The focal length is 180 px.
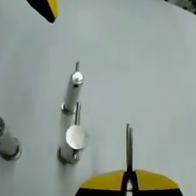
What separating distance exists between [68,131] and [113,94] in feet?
0.412

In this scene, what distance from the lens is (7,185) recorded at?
0.154 meters

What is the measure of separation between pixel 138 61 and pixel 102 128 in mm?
145

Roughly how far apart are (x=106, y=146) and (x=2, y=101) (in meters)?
0.138

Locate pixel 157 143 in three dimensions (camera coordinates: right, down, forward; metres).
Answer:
(0.078, 0.062, 0.229)

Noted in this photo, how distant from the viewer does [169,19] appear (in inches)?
17.22

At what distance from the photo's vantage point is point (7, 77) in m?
0.216

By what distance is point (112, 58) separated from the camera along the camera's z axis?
28.8 centimetres

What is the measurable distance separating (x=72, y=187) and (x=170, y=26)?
0.428m

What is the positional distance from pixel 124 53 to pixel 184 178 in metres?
0.223

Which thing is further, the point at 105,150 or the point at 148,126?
the point at 148,126

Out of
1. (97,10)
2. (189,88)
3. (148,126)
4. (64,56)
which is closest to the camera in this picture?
(148,126)

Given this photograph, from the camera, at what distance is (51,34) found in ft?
0.909

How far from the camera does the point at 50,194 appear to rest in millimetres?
164

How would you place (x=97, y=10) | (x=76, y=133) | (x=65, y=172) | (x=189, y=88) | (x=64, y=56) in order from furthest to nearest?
(x=97, y=10) > (x=189, y=88) > (x=64, y=56) > (x=65, y=172) > (x=76, y=133)

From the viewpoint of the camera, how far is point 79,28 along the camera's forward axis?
303mm

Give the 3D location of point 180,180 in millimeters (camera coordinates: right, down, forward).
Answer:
(107, 114, 207)

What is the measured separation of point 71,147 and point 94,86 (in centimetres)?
12.8

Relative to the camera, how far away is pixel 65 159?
179mm

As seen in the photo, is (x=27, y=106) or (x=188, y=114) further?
(x=188, y=114)

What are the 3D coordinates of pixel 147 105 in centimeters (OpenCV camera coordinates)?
(7.3, 1.1, 25.9)

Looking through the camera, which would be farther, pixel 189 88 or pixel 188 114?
pixel 189 88

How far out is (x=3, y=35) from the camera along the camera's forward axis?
248 mm
